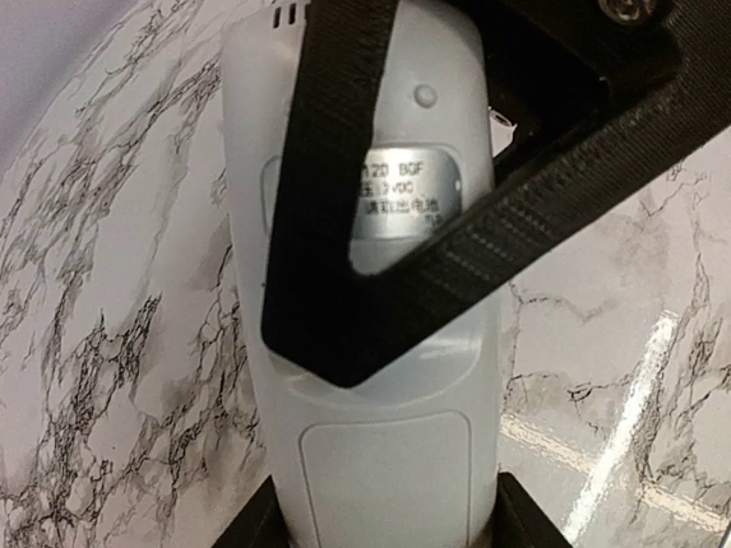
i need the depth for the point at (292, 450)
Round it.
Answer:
0.07 meters
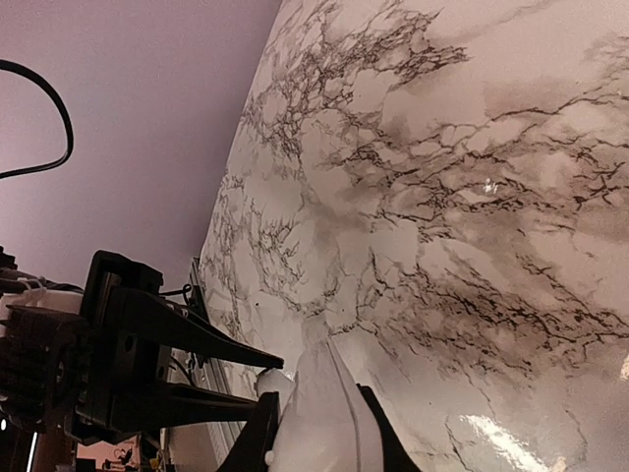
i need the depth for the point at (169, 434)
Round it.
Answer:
0.79 meters
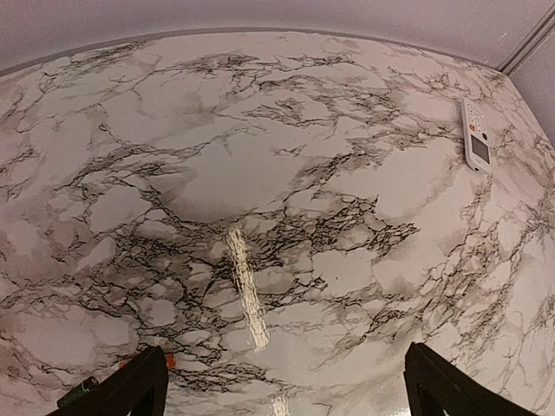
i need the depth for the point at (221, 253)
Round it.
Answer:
0.23 meters
